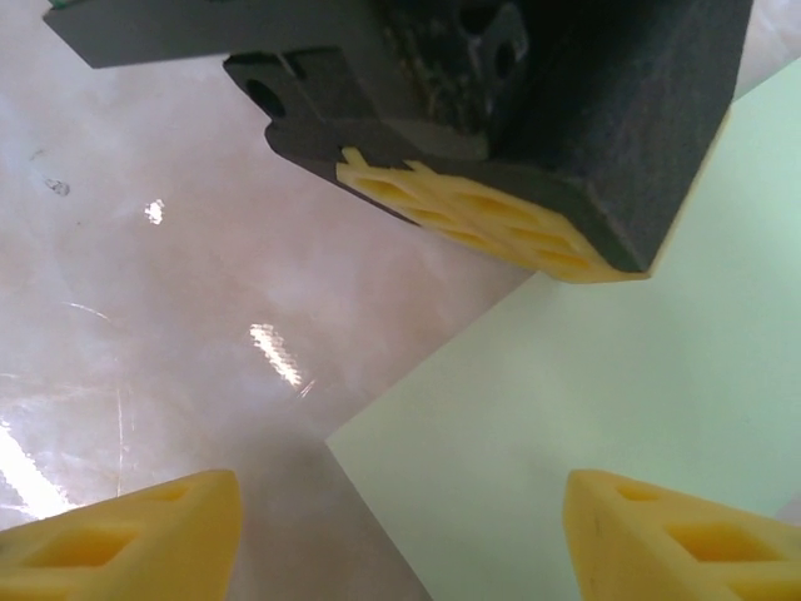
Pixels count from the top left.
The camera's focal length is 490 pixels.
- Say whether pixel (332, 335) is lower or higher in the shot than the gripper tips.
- Pixel (332, 335) is higher in the shot.
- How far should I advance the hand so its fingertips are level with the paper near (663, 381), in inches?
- Estimated 1.6 in.
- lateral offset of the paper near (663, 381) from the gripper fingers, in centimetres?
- From here, 7.1 cm to the right.
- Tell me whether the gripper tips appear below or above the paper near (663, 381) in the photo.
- In the photo, the gripper tips are below the paper near (663, 381).
